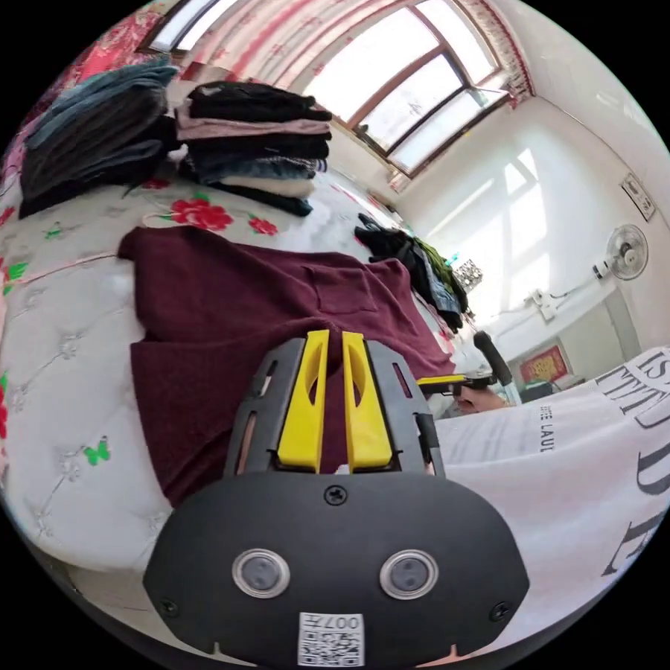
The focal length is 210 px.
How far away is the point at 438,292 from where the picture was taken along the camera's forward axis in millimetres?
1059

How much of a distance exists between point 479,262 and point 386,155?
1.78m

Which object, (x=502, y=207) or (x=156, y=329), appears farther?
(x=502, y=207)

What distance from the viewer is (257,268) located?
0.40 m

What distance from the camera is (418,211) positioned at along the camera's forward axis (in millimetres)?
2417

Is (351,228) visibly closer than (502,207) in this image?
Yes

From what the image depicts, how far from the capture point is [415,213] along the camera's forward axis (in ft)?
8.03

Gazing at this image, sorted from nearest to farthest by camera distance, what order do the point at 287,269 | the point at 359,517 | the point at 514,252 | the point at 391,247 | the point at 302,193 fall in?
the point at 359,517, the point at 287,269, the point at 302,193, the point at 391,247, the point at 514,252

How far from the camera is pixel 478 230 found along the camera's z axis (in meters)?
1.90

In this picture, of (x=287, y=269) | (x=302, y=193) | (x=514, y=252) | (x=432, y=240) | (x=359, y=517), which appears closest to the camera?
(x=359, y=517)

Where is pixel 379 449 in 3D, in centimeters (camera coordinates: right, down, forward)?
(1.5, 3.9, 6.5)

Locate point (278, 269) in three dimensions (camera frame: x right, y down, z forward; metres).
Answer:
(-0.120, -0.138, 0.427)

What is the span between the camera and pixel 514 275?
1658mm

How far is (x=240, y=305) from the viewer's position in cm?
35.6

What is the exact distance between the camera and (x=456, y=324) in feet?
3.75

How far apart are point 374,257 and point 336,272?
15.92 inches

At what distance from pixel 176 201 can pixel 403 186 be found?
8.881 ft

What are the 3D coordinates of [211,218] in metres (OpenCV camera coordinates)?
(-0.318, -0.295, 0.434)

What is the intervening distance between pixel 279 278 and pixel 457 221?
2624 millimetres

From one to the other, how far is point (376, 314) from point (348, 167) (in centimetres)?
230.4

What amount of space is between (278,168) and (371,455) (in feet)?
2.47

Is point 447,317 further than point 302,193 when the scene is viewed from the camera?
Yes

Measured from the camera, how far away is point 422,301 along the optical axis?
3.393ft
